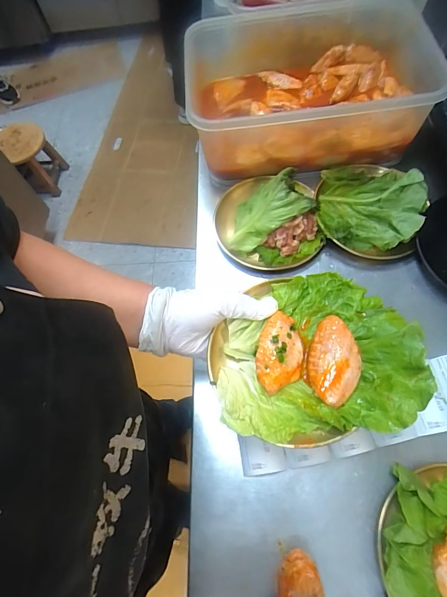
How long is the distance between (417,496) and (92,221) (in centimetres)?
159.7

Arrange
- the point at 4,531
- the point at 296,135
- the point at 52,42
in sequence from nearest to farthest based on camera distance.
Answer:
the point at 4,531
the point at 296,135
the point at 52,42

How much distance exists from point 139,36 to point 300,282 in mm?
1932

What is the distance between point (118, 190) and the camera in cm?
163.4

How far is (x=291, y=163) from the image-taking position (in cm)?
51.2

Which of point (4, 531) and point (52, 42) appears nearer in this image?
point (4, 531)

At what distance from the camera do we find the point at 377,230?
474mm

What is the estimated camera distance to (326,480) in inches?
14.81

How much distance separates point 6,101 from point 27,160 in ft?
2.640

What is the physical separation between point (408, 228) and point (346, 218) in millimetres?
79

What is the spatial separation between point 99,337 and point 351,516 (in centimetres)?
32.5

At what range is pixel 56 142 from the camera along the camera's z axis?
1833mm

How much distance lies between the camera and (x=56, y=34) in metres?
2.074

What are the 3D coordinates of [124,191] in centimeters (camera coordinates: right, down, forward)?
(-46.7, -50.5, 162.6)

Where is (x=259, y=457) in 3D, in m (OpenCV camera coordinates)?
(0.040, 0.174, 0.377)

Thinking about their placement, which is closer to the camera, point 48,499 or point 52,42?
point 48,499

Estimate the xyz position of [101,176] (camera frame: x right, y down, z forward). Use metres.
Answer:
(-0.598, -0.595, 1.683)

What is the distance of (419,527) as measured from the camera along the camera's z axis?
12.76 inches

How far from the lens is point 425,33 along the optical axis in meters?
0.475

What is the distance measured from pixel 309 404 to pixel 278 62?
24.08 inches

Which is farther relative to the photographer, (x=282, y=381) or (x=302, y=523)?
(x=302, y=523)

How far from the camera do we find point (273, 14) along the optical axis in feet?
1.732

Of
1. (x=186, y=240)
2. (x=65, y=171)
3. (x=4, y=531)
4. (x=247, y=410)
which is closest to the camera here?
(x=4, y=531)
